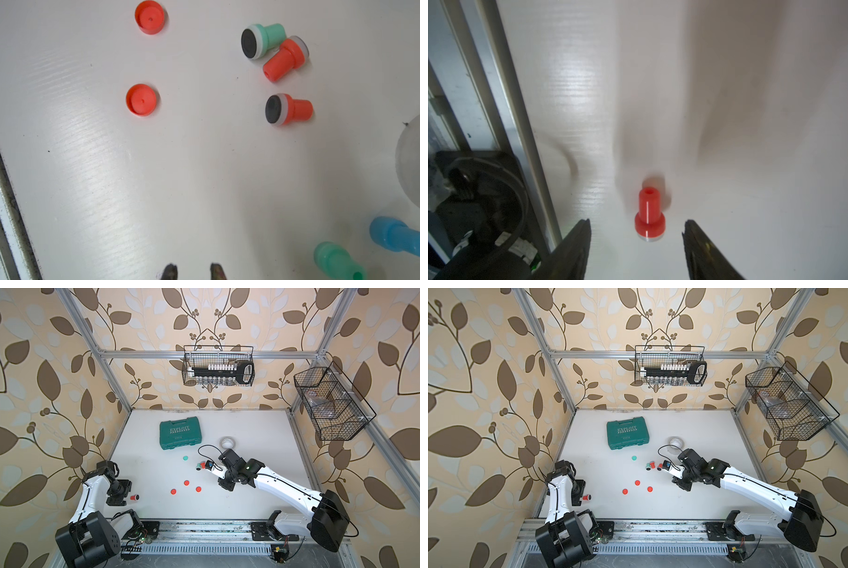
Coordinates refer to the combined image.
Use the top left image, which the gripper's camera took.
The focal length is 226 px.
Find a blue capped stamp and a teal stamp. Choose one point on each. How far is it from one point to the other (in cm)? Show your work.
Blue capped stamp: at (399, 237), depth ≈ 18.6 cm
Teal stamp: at (263, 40), depth ≈ 19.3 cm
Gap in the image plane ≈ 19.0 cm
Depth gap = 19.3 − 18.6 = 0.7 cm
Straight-line distance = √(gap in the image plane² + depth gap²) = √(19.0² + 0.7²) = 19.0 cm
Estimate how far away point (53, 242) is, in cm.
19.9
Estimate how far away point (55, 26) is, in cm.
20.5
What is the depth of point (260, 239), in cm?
20.8
